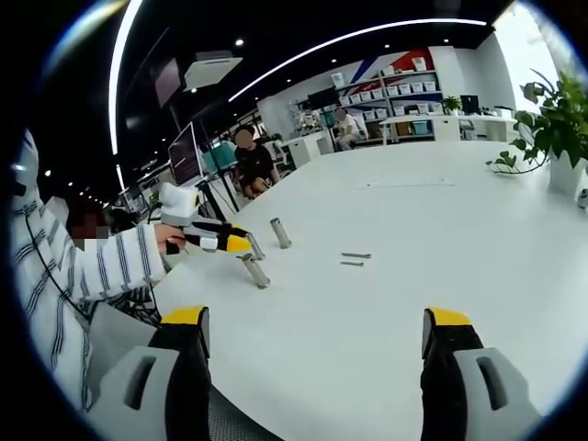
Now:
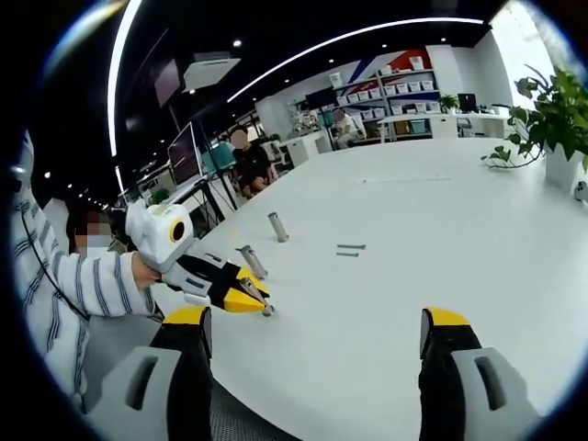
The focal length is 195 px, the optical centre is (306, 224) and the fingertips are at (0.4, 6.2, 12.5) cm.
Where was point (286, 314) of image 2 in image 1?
[287, 321]
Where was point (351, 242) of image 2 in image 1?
[356, 251]
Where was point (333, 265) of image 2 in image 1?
[337, 273]
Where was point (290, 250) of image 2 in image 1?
[293, 256]
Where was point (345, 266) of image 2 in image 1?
[349, 274]
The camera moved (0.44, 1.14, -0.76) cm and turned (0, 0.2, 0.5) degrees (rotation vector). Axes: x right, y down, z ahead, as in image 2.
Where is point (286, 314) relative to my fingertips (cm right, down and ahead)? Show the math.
In image 1: (287, 321)
Lens distortion: too large to triangulate
Estimated depth ≈ 24.3 cm
Right of the camera ≈ -2.8 cm
Down from the camera ≈ 12.3 cm
From the fingertips = (right, down, depth) − fingertips = (-2.8, 12.3, 24.3) − (0.4, 6.2, 12.5) = (-3.2, 6.1, 11.8) cm
Between the fingers? no
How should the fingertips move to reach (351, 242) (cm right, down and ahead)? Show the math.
In image 1: (356, 251)
Lens distortion: small
Corrected for the turn = (356, 251) rotated by (0, -0.2, -0.5) degrees = (356, 251)
Disparity in y = 251 − 242 = 9 px, too small to triangulate
Estimated depth ≈ 33.5 cm
Right of the camera ≈ 7.9 cm
Down from the camera ≈ 3.1 cm
From the fingertips = (right, down, depth) − fingertips = (7.9, 3.1, 33.5) − (0.4, 6.2, 12.5) = (7.5, -3.1, 21.0) cm
Between the fingers? no
